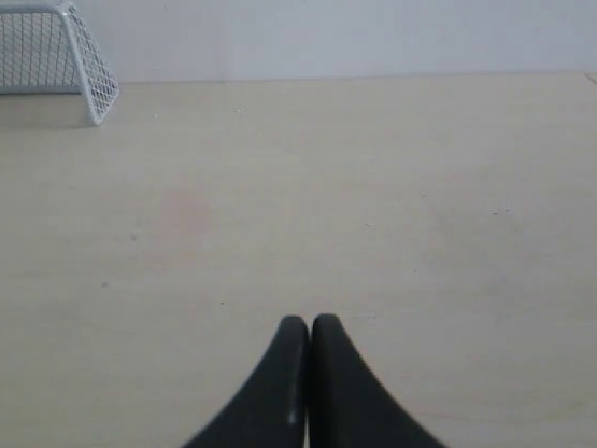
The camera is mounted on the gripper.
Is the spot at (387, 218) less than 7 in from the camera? Nope.
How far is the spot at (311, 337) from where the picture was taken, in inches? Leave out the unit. 4.1
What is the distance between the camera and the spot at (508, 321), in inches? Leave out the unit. 13.5
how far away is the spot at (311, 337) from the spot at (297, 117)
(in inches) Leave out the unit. 19.3
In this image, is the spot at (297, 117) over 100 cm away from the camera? Nope.
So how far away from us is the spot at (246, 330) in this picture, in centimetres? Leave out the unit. 34.5
